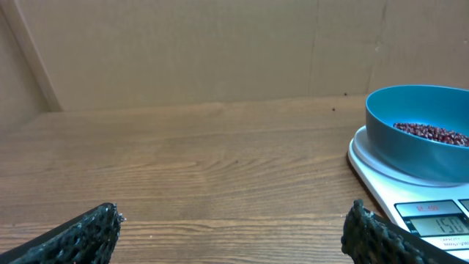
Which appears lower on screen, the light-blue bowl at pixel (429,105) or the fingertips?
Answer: The fingertips are lower in the shot.
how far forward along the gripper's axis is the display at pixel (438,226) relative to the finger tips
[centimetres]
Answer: Around 11.0 cm to go.
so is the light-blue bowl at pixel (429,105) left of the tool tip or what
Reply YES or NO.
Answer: NO
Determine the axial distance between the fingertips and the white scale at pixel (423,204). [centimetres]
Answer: 13.5 cm forward.
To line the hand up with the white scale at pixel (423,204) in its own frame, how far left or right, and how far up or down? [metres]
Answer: Shift 0.216 m right and 0.120 m down.
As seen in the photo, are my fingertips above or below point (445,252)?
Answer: The fingertips appear above point (445,252) in the photo.
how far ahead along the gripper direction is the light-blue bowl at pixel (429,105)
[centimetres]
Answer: About 26.7 cm along the axis.
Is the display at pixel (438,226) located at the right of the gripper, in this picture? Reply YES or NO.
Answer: YES
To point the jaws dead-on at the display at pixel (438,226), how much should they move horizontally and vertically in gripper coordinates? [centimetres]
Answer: It's 21.5 cm right and 12.5 cm down in the gripper's frame.
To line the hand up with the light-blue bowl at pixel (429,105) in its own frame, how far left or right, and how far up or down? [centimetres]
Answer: Move 29.2 cm right and 4.7 cm down.
